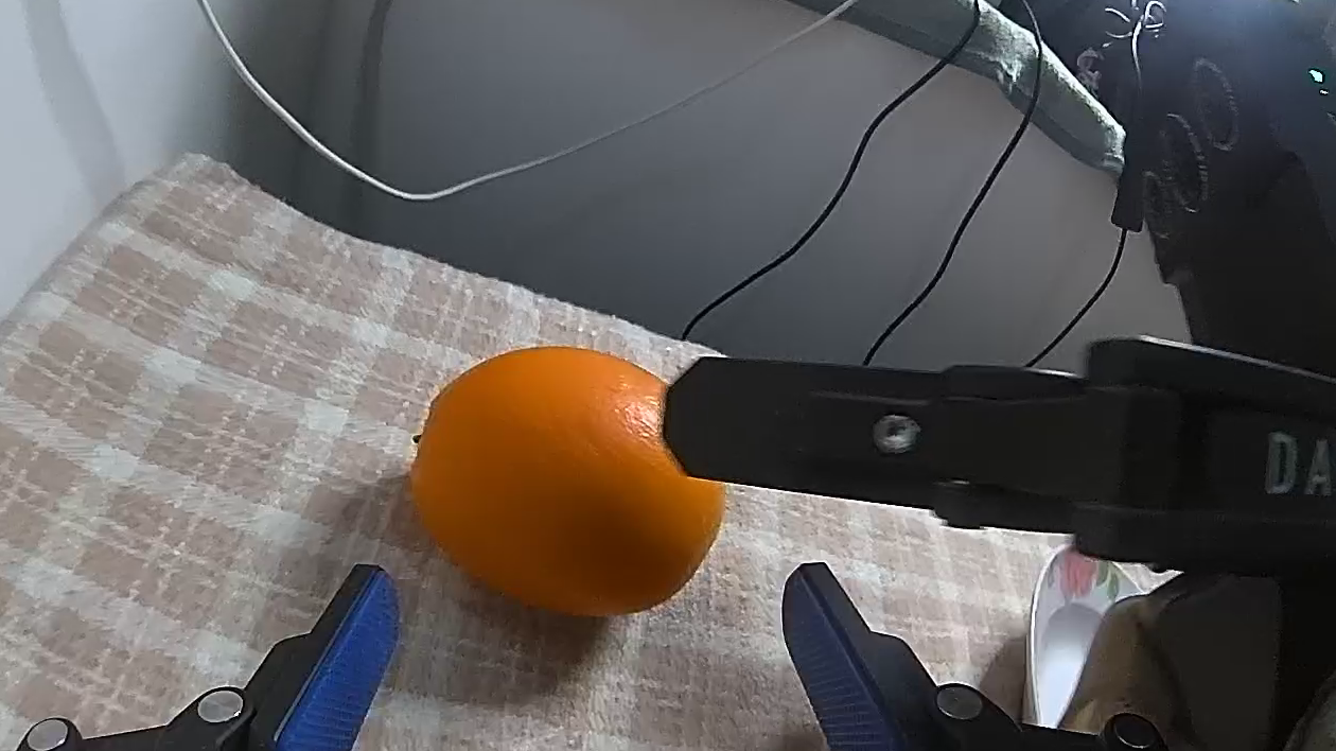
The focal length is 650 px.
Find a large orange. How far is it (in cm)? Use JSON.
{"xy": [550, 484], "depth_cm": 13.2}
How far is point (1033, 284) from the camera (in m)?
0.377
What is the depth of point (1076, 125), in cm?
29.5
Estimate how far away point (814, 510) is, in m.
0.235
